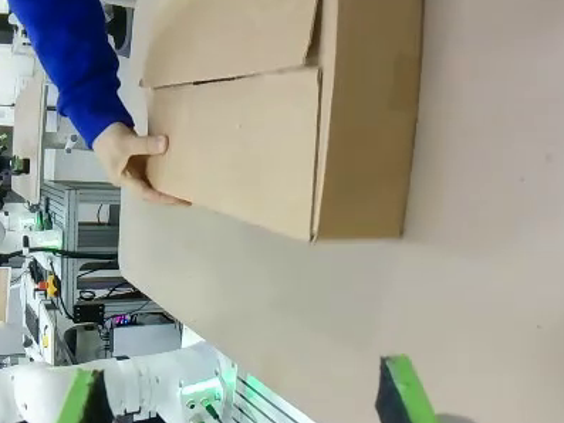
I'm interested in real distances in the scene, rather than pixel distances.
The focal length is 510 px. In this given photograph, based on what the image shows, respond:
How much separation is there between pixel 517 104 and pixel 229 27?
268mm

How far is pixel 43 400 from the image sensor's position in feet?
2.388

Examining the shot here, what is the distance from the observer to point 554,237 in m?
0.313

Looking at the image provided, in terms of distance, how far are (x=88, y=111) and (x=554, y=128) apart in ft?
1.632

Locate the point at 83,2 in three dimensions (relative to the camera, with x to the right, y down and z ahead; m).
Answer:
(-0.232, -0.255, 0.548)

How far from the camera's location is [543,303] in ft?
1.043

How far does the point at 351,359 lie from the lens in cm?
47.4

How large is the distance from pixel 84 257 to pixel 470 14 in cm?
213.9

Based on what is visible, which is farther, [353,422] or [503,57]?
[353,422]

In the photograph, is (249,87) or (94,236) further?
(94,236)

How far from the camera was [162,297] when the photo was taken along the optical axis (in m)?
0.849

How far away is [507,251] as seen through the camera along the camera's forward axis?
1.127ft

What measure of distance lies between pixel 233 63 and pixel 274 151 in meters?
0.104

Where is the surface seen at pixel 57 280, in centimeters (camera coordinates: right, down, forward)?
(-104.1, 31.9, 221.4)

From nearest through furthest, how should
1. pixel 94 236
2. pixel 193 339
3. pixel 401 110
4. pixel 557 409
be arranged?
pixel 557 409 → pixel 401 110 → pixel 193 339 → pixel 94 236

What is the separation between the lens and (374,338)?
0.451m

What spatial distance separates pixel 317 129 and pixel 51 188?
2.345 meters

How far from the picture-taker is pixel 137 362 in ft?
2.876

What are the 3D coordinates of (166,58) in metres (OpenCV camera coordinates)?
(-0.133, -0.183, 0.580)

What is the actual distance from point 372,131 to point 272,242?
237mm

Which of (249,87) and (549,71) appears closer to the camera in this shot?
(549,71)

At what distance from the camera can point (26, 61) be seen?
15.451ft

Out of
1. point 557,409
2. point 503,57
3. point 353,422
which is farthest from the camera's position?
point 353,422
